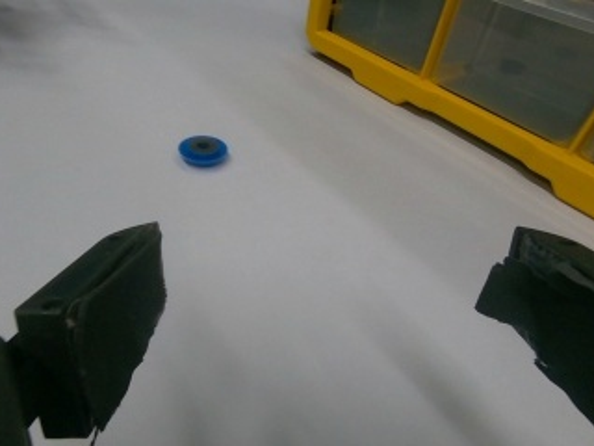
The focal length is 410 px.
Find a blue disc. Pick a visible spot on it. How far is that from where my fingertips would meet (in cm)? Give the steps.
Where the fingertips would meet: at (322, 246), depth ≈ 11.2 cm
Blue disc: at (203, 149), depth ≈ 24.3 cm
Forward = object depth − fingertip depth = 24.3 − 11.2 = 13.1 cm
Right of the fingertips ≈ -6.1 cm
Down from the fingertips ≈ -5.0 cm
Total distance = √(forward² + right² + down²) = √(13.1² + (-6.1)² + (-5.0)²) = 15.3 cm
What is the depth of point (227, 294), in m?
0.174
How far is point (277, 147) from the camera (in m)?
0.266
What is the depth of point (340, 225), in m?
0.216
